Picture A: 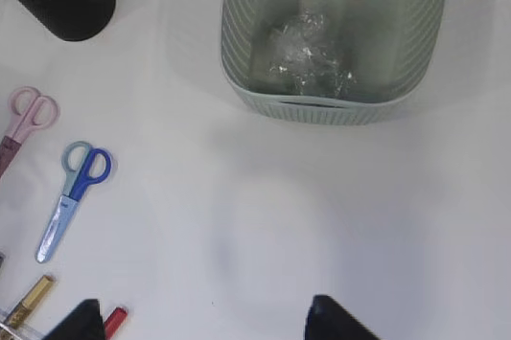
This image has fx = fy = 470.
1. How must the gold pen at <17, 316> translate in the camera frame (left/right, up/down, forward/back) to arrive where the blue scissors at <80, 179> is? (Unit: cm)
5.5 cm right, 12.9 cm up and 1.0 cm forward
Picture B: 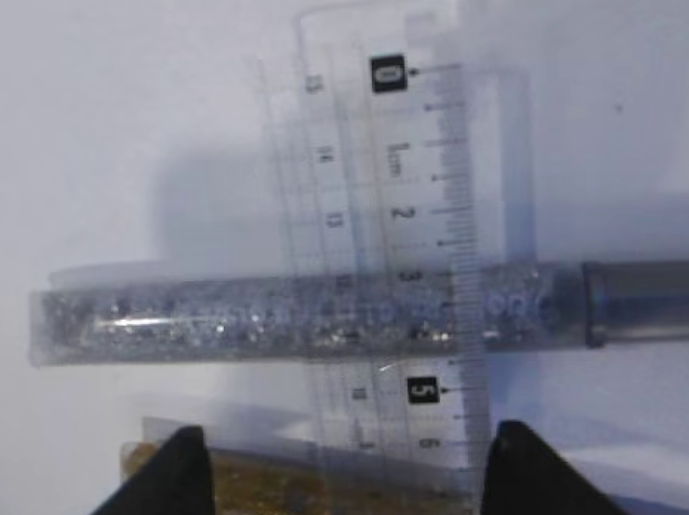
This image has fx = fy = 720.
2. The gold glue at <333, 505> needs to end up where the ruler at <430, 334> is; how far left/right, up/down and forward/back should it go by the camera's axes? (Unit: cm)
1.7 cm right, 3.4 cm up and 1.7 cm back
